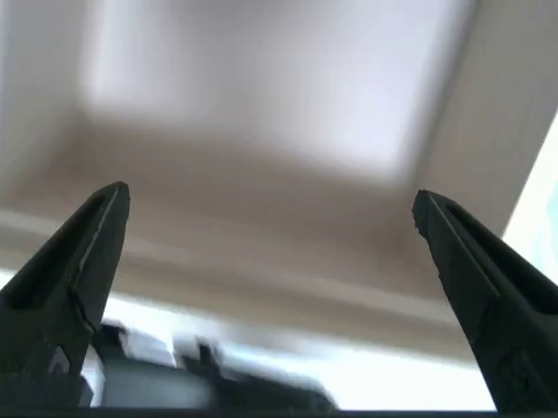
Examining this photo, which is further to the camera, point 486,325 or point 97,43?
point 97,43

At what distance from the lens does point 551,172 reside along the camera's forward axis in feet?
0.788

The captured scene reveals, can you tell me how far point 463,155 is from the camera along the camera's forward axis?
1.017 feet

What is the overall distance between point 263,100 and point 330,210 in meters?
0.127

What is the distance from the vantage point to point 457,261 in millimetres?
113

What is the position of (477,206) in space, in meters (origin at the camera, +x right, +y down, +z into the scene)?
(0.137, -0.002, 0.279)

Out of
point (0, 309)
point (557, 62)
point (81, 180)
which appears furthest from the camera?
point (81, 180)

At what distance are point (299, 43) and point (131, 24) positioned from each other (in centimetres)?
15.1

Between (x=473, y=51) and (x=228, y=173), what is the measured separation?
0.761ft

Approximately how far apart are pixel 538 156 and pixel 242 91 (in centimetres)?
23.5

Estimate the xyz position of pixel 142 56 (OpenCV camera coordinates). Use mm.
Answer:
(-124, -139, 337)

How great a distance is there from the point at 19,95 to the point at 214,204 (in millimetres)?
185

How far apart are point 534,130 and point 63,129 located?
1.156 feet

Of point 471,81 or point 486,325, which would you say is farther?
point 471,81

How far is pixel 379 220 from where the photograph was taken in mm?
394

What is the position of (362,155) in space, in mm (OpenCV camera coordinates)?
(80, -53, 381)

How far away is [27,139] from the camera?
0.275 meters

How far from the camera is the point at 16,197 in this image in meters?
0.268

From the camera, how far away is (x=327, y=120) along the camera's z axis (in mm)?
373

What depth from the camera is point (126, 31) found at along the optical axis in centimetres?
32.9

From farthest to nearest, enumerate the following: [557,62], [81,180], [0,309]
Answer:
1. [81,180]
2. [557,62]
3. [0,309]

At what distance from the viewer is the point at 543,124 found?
239 mm

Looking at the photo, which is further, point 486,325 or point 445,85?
point 445,85
